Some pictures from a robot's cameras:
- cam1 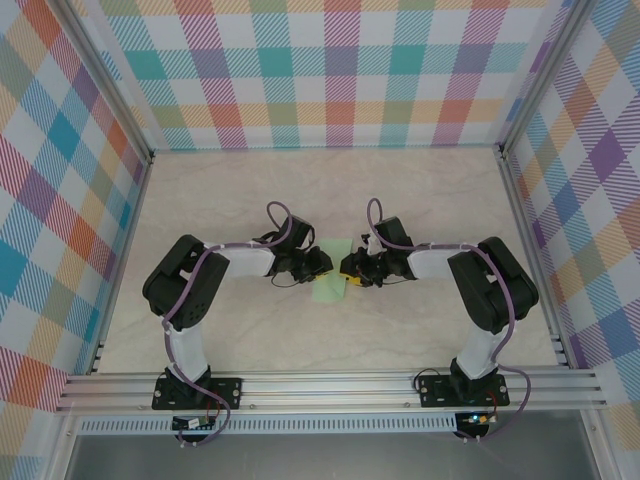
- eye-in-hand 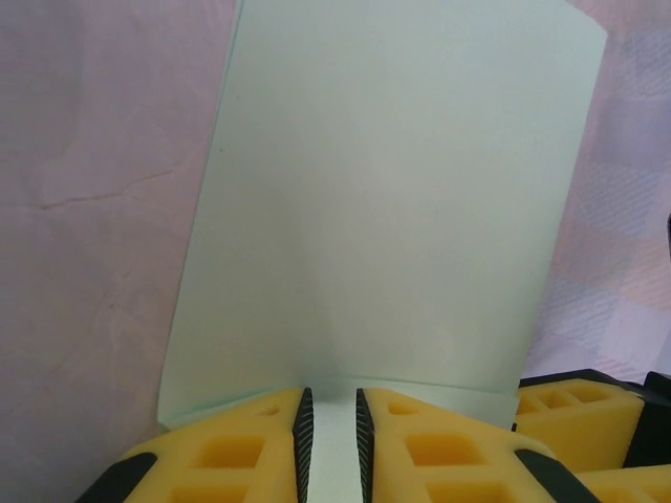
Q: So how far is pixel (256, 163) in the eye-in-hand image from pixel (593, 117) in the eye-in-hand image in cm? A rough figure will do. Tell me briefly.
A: It's about 14cm.
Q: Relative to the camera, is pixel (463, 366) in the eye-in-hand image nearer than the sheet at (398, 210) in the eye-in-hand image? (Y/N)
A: N
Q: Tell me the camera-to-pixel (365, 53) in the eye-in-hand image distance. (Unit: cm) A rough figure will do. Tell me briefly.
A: The camera is 7cm from pixel (365, 53) in the eye-in-hand image.
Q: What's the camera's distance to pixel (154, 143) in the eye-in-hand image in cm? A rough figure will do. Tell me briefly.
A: Roughly 6cm.
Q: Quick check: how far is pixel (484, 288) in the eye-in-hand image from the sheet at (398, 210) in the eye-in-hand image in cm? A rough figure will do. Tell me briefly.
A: About 5cm apart.
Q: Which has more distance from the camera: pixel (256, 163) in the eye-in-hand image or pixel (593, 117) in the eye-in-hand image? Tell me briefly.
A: That's pixel (593, 117) in the eye-in-hand image.
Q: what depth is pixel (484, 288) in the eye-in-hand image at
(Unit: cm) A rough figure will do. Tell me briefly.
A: About 12cm.
